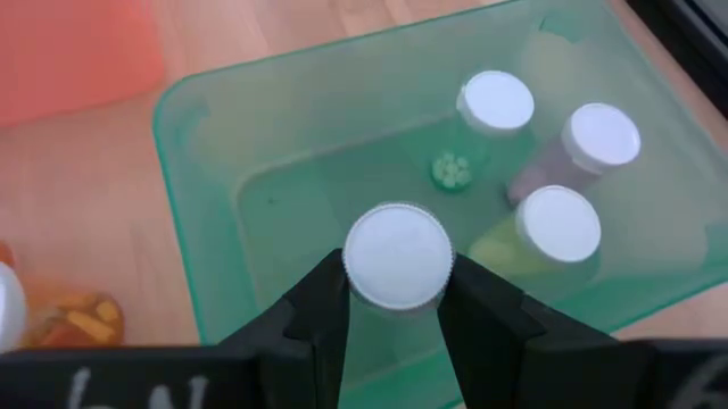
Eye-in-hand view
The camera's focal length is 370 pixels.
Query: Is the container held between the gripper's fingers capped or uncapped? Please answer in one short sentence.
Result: The container is capped.
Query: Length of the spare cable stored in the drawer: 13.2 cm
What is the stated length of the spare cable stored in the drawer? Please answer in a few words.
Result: 13.2 cm
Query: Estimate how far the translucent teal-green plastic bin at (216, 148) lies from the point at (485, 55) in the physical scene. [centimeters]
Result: About 17.2cm apart.
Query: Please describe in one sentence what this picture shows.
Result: A dark gripper holds a white-capped container over a translucent green plastic bin that contains other white-capped containers, on a light wooden surface.
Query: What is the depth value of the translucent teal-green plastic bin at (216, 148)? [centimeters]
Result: Approximately 19.1cm.
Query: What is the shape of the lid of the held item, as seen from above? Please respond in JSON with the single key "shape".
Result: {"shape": "circle"}
